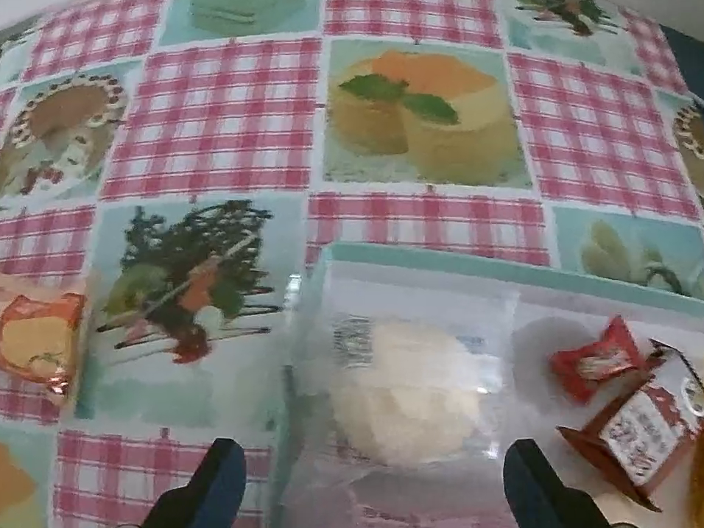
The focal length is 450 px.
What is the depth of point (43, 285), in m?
0.198
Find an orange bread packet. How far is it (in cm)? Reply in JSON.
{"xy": [20, 332], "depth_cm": 15.7}
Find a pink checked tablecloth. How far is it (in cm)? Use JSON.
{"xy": [227, 118], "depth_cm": 22.9}
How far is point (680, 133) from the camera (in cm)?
24.9
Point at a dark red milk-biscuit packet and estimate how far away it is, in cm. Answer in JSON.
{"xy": [646, 428], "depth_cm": 16.3}
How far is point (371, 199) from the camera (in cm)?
21.7
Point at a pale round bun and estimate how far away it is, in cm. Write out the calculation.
Pixel: (411, 391)
Edges: (330, 382), (479, 405)
Apparent span = √((479 − 330)² + (405 − 382)²) = 151 px
True span ≈ 5.1 cm
Depth = focal length × true span / apparent span = 450 × 5.1 / 151 = 15.2 cm
